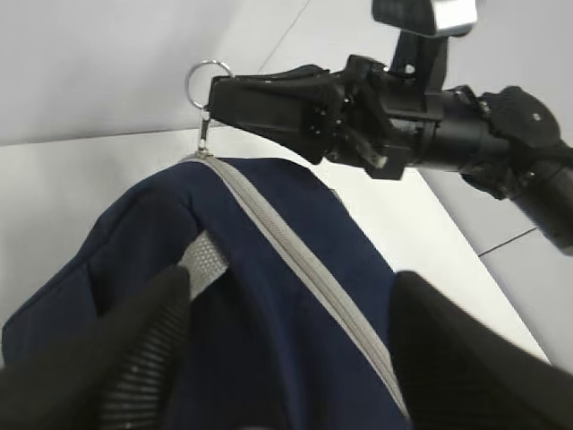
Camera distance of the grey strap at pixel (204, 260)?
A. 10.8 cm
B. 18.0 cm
B
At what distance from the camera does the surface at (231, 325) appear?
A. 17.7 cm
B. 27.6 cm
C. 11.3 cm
A
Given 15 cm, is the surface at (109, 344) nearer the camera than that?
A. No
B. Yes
B
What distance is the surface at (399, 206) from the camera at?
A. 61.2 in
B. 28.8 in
B
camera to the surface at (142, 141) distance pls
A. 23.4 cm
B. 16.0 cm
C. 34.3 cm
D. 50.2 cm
D
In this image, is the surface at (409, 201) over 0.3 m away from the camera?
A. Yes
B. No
A
